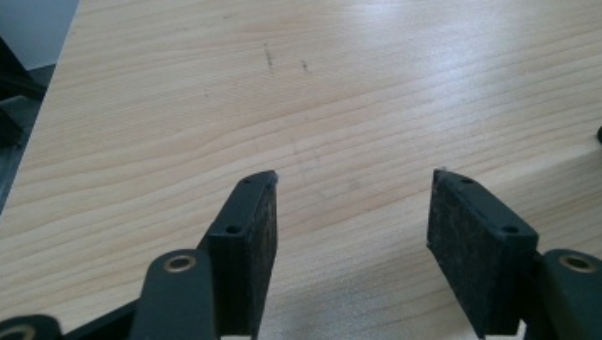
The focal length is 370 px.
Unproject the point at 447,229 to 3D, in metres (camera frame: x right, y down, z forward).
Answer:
(0.038, 0.016, 0.093)

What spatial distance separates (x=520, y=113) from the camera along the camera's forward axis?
182 millimetres

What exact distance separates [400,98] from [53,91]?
0.230 metres

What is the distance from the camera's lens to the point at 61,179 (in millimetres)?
197

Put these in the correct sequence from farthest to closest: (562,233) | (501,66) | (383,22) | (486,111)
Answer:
1. (383,22)
2. (501,66)
3. (486,111)
4. (562,233)

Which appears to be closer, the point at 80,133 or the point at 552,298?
the point at 552,298

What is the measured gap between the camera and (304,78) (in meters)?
0.226

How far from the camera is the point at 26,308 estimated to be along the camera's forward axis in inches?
5.85

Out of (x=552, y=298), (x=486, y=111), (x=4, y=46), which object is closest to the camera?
(x=552, y=298)

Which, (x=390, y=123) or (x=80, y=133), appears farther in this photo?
(x=80, y=133)

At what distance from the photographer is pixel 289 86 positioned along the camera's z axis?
0.222m

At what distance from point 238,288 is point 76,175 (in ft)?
0.536

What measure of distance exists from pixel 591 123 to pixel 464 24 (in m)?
0.108

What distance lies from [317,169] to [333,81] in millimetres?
69

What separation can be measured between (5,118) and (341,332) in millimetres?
1440

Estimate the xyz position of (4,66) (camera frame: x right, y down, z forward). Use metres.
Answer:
(-0.877, -0.306, 1.120)

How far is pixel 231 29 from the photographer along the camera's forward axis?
279 mm

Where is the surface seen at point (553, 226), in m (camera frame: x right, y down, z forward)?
(0.100, 0.022, 0.139)

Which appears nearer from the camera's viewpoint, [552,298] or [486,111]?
[552,298]

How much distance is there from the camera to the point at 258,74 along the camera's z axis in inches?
9.24

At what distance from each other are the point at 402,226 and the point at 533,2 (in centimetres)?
21.2

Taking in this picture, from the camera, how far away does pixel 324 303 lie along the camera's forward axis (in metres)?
0.132

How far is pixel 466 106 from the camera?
0.626ft
